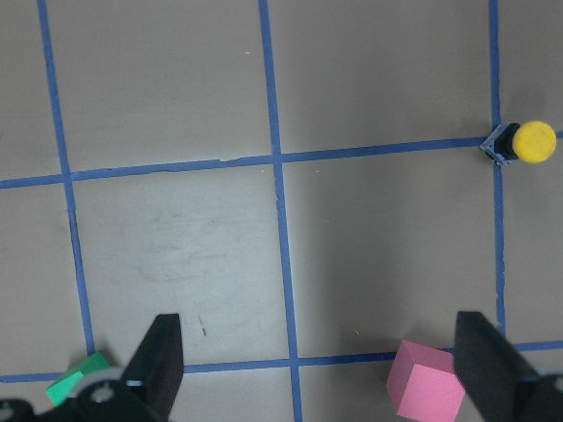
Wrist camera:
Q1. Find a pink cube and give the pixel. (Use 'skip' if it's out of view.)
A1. (426, 384)

